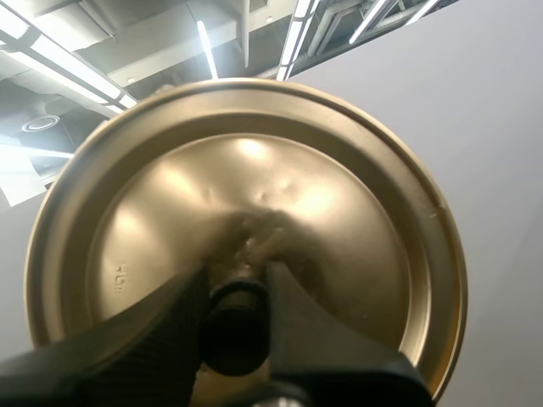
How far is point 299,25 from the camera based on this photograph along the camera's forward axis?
299.7 centimetres

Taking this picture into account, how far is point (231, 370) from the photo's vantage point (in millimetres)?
109

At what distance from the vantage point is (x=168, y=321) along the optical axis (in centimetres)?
8.5

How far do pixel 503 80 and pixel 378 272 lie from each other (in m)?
0.525

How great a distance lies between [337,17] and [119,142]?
15.239 feet

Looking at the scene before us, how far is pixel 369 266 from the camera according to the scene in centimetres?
14.5

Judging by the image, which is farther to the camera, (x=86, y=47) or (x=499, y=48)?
(x=86, y=47)

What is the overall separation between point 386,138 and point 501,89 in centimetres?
50.3

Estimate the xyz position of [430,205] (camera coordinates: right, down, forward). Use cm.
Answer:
(6.5, 0.1, 13.9)

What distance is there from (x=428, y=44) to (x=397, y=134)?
0.471 feet

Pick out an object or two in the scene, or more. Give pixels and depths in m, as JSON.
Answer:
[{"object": "knob", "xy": [234, 321], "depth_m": 0.108}]

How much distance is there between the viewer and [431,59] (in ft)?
1.628

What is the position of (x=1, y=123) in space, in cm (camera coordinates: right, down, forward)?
(-231.2, -66.4, 273.6)

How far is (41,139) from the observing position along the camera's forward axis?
330.9 centimetres

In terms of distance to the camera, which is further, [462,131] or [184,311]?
[462,131]

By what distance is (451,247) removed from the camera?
0.140 meters

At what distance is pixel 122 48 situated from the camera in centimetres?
252.3

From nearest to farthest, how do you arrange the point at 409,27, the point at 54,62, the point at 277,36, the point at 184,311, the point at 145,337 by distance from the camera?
the point at 145,337 → the point at 184,311 → the point at 409,27 → the point at 54,62 → the point at 277,36
